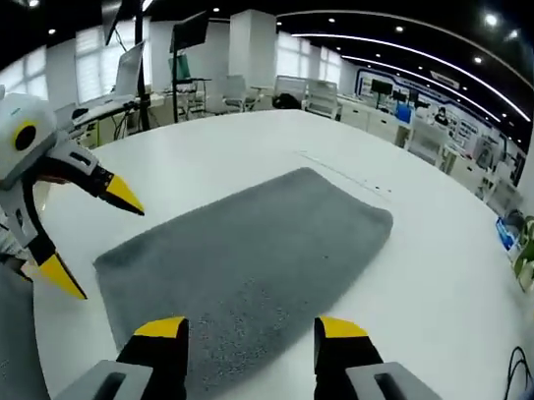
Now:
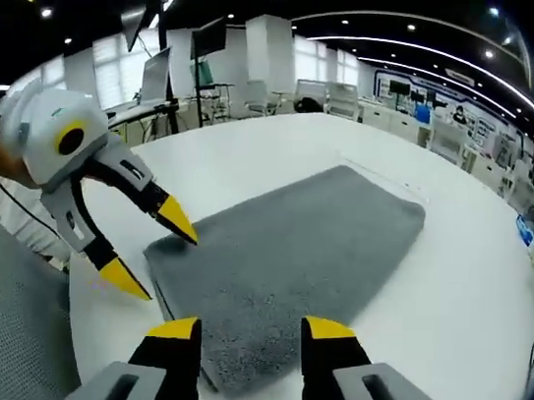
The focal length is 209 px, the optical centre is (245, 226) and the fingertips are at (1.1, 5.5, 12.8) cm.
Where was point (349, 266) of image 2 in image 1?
[312, 270]
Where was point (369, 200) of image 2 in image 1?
[334, 205]
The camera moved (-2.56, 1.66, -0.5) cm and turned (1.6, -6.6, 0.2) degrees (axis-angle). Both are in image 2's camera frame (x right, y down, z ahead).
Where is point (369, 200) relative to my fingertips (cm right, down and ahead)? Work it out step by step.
In image 1: (334, 205)
Lens distortion: too large to triangulate
Estimated depth ~ 28.3 cm
Right of the camera ~ 19.4 cm
Down from the camera ~ -4.0 cm
Offset = (right, down, depth) - fingertips = (19.4, -4.0, 28.3) - (1.1, 5.5, 12.8) = (18.3, -9.5, 15.5) cm
Would closing now pinch that exact spot? no
